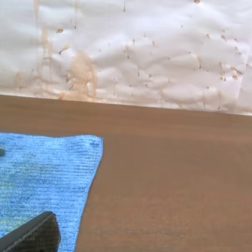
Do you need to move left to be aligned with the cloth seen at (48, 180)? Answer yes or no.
Yes
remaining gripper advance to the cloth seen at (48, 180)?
Approx. 20.3 cm.
